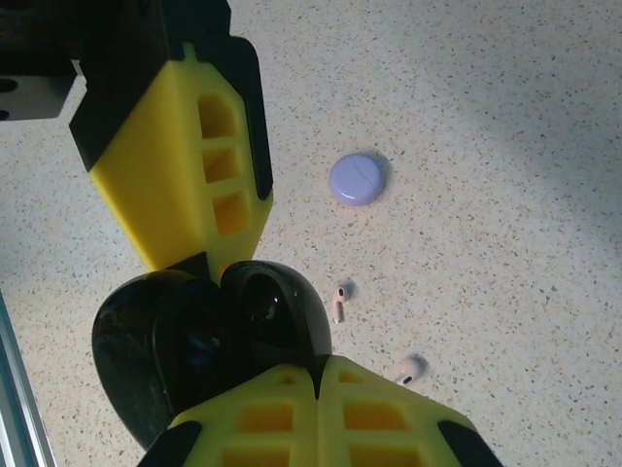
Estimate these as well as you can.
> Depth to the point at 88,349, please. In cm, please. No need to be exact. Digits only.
38
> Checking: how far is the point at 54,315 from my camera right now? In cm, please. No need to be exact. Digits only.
40
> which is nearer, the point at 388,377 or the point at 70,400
point at 388,377
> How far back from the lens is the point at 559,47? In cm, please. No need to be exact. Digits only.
35
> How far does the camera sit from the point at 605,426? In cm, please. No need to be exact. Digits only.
26
